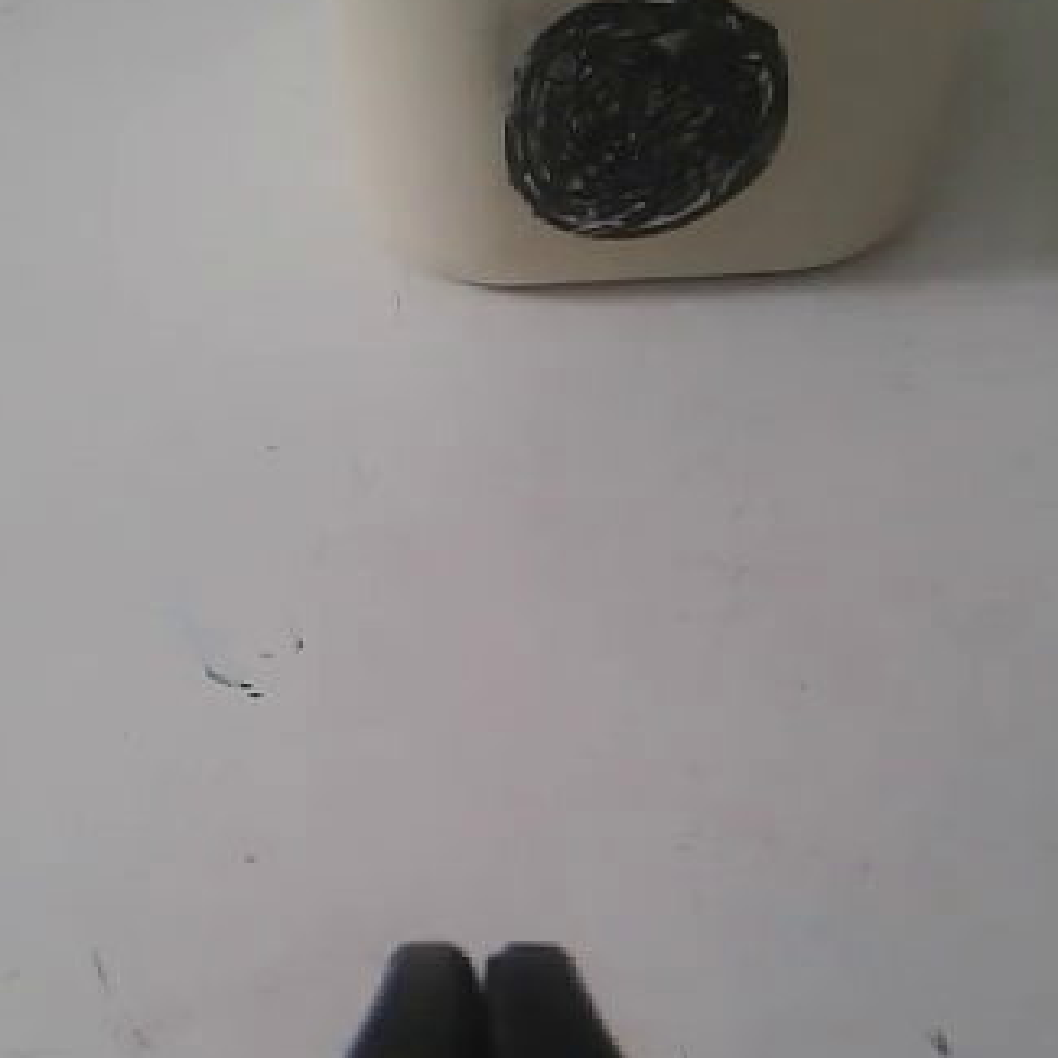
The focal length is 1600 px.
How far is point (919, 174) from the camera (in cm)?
42.4
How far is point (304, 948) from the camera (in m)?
0.274
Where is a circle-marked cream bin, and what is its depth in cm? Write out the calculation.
Location: (662, 105)
Edge pixels: (349, 104), (942, 104)
Apparent size = 942 - 349 = 593 px
Physical size ≈ 14.8 cm
Depth = focal length * physical size / apparent size = 1600 * 14.8 / 593 = 39.9 cm
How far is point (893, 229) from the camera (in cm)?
43.3
